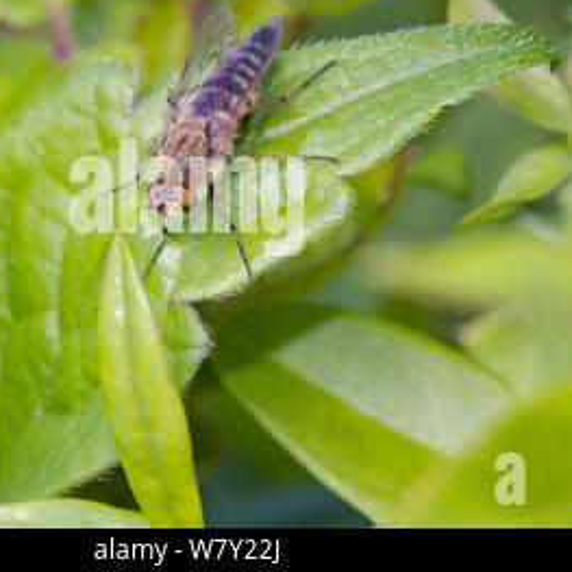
Looking through the camera, the stiletto fly is about 68 millimetres away.
The distance from the camera to the green leaf at pixel (35, 305) is 59 millimetres.
Looking through the camera, the spot at (390, 120) is about 56 millimetres away.
Straight-line distance, the stiletto fly at pixel (214, 116) to the green leaf at pixel (35, 305): 14 millimetres.
The distance from the camera to the spot at (357, 57) is 58 millimetres.
Straight-line distance, the spot at (514, 281) to the spot at (357, 57): 20 millimetres.
